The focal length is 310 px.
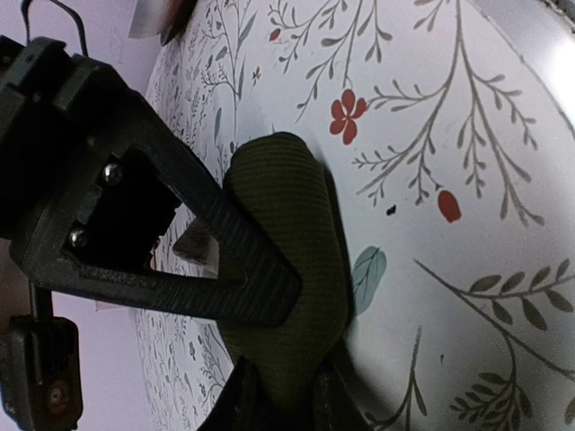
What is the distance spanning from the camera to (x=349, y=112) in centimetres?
10.0

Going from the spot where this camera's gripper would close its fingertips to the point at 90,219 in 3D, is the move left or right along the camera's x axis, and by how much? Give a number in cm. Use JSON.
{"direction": "left", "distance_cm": 5.7}

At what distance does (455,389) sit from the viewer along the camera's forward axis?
62 millimetres

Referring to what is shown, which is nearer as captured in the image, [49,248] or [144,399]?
[49,248]

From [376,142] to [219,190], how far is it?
50 millimetres

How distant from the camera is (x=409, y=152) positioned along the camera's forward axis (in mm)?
80

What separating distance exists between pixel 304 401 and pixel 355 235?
0.173ft

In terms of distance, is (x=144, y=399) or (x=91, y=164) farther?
(x=144, y=399)

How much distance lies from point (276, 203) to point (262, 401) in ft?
0.18

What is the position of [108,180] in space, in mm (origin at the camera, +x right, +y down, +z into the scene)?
(-52, -9, 79)

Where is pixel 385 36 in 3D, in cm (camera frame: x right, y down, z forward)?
(3.3, -5.8, 8.6)

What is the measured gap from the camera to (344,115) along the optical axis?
4.03 inches

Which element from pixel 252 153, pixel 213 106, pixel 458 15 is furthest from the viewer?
pixel 213 106

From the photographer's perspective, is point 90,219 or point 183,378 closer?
point 90,219

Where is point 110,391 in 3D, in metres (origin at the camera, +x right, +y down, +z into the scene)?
(-0.356, 0.369, 0.483)

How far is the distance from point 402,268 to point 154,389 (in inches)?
20.10

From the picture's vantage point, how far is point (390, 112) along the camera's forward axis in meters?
0.09

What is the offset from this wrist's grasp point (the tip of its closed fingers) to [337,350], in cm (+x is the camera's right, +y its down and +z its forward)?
(1.8, -0.3, 0.5)

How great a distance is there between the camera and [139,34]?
12.88 inches

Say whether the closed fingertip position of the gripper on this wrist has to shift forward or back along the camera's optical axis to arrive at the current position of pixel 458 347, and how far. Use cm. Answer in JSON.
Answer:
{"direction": "back", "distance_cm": 3.0}

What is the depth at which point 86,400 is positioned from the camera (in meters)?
0.45

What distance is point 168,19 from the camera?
322 mm

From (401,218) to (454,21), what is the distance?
59 mm

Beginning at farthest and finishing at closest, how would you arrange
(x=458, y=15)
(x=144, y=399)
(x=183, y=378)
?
(x=144, y=399) > (x=183, y=378) > (x=458, y=15)

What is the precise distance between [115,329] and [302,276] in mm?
633

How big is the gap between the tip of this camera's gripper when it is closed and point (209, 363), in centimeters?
13.6

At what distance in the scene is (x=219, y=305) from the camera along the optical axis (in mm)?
82
